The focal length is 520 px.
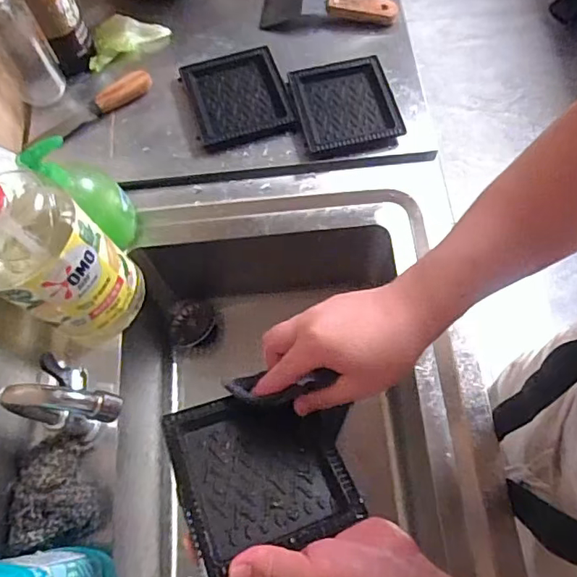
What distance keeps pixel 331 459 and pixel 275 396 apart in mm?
67

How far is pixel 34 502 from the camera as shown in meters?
0.48

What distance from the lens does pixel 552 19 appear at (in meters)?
1.99

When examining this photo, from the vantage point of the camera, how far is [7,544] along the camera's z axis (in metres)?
0.47

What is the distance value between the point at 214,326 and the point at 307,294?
150 millimetres

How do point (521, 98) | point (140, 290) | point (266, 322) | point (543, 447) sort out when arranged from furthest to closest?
point (521, 98) > point (266, 322) > point (140, 290) > point (543, 447)

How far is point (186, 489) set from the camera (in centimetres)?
39.2

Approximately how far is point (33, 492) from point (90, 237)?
234 mm

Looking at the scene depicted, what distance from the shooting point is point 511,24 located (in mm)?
2023

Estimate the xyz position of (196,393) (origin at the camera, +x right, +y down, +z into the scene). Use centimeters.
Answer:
(-13.3, 15.4, 77.7)

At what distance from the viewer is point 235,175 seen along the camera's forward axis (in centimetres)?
67.2

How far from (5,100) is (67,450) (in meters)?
0.44

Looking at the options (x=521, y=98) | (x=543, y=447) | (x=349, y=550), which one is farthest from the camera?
(x=521, y=98)

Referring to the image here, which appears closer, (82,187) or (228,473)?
(228,473)

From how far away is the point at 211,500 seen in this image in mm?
388

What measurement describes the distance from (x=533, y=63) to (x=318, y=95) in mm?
1650

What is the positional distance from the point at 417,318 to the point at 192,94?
495 mm

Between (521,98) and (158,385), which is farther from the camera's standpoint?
(521,98)

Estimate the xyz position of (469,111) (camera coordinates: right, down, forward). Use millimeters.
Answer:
(667, -651, 1863)

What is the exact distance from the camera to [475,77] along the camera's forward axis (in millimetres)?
1923

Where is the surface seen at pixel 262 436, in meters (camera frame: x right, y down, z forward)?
(-0.020, 0.119, 0.424)

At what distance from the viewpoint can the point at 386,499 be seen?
710 mm

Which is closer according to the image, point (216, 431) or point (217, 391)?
point (216, 431)
